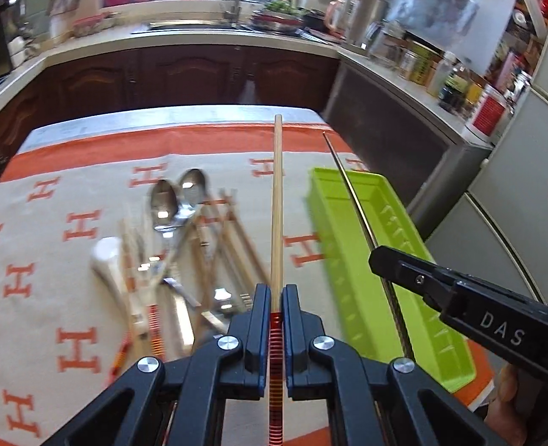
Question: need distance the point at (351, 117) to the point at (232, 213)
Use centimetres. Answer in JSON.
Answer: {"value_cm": 76.6}

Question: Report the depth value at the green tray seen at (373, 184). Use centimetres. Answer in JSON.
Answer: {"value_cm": 36.6}

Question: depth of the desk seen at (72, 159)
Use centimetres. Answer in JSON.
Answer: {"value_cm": 32.2}

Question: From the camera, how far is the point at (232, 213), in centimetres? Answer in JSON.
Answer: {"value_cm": 31.3}

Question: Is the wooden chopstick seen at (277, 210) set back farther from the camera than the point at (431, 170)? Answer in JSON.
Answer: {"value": false}

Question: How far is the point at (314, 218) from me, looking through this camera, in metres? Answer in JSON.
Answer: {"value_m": 0.330}

